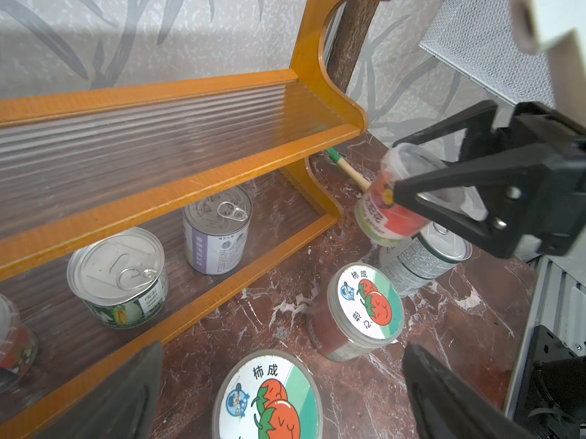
1. camera to the point at 330,224 distance pls
Measure in cm.
roughly 40.4cm
2. Depth check: which is nearer the camera, the point at 241,380 or the point at 73,206?
the point at 73,206
3. Depth of the point at 138,244 from the viewer in cm?
roughly 23.3cm
4. Tell me how far into the scene the point at 288,344 sits, measured from the camera. Measure in cm.
roughly 30.1cm
5. Tell me how far into the scene the point at 84,254 sits, measured from the camera. Measure in cm.
roughly 21.2cm
6. How much distance separates the camera from the point at 493,330 in cm?
roughly 41.4cm
7. How far does the point at 73,206 sit from the point at 241,380 in cm?
roughly 16.7cm
